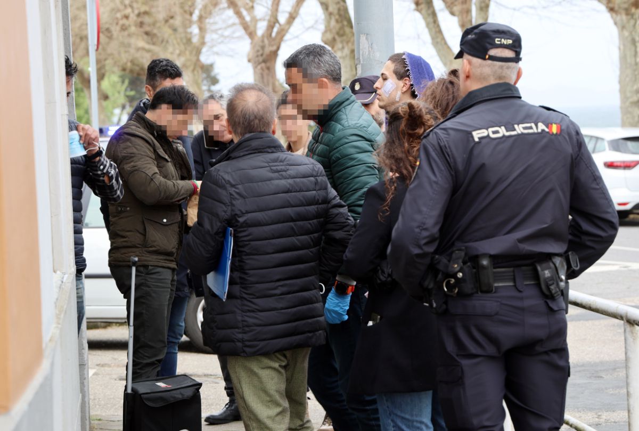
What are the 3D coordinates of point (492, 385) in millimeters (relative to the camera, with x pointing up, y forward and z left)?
(-570, 2785, -580)

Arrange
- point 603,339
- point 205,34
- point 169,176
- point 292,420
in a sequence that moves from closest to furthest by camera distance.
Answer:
1. point 292,420
2. point 169,176
3. point 603,339
4. point 205,34

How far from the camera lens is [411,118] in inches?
130

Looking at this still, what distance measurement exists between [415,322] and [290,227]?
0.67m

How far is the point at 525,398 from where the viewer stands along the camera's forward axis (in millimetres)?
2830

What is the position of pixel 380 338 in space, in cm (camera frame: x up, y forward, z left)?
(-50, 338, -25)

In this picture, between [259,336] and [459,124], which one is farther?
[259,336]

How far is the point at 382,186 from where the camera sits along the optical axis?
3.30 metres

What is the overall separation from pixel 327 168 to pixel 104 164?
1.15 m

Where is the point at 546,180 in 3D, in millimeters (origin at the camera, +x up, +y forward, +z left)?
(118, 2832, -771)

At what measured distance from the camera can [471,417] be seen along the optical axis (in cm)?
276

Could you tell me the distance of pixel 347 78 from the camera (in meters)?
23.1

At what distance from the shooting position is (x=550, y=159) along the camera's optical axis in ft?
9.36

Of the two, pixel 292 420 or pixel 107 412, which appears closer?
pixel 292 420

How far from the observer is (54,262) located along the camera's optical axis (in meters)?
3.10

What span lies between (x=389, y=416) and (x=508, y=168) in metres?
1.24

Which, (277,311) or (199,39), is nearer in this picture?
(277,311)

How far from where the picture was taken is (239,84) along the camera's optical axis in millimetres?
3734

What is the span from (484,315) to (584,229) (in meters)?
0.62

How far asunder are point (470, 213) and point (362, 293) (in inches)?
51.1

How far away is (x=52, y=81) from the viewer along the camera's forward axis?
10.2ft

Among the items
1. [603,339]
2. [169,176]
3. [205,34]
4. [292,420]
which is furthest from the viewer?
[205,34]

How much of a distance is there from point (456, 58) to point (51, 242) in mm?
1701
